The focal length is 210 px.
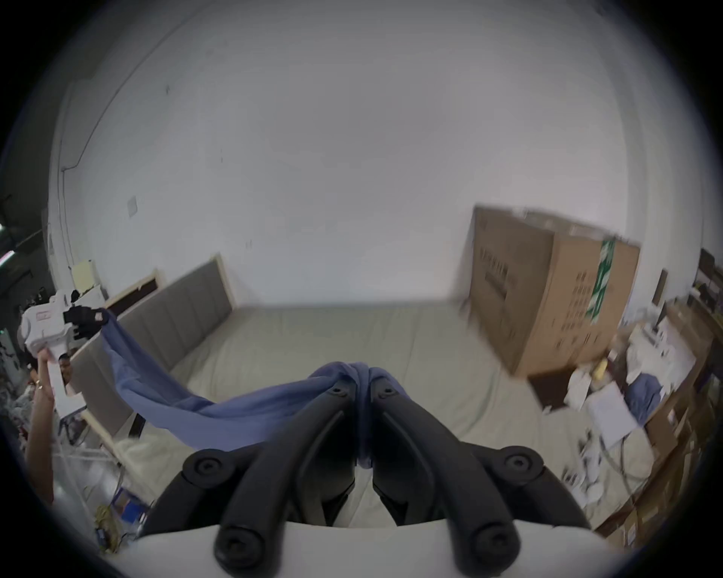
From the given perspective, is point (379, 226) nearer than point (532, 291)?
No

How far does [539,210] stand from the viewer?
0.854 meters

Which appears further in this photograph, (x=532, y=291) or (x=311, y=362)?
(x=311, y=362)

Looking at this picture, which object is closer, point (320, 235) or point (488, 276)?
point (488, 276)

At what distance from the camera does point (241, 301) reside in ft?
4.389

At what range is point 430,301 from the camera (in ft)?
3.709

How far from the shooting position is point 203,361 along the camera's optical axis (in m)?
0.806

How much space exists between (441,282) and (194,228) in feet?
5.315

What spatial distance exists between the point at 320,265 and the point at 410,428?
44.66 inches

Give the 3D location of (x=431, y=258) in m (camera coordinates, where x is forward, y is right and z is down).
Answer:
(1.071, 0.365, -0.163)

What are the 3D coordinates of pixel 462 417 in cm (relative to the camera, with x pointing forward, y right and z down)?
(49.7, 29.0, 36.7)

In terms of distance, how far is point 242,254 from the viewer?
46.66 inches

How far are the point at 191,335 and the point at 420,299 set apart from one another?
1.299 meters

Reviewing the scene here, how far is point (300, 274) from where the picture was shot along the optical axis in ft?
3.928

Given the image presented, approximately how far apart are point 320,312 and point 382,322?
0.350 meters

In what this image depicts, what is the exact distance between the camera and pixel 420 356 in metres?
0.758

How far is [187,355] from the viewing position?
846mm

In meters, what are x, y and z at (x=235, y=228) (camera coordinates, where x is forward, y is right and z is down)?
(1.117, -0.754, -0.364)

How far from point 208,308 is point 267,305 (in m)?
0.384

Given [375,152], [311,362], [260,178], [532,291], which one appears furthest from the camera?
[260,178]

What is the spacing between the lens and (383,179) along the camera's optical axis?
92.9 cm

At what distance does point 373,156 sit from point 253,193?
0.674 m

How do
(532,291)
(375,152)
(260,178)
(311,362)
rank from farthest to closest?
(260,178) > (375,152) > (311,362) > (532,291)
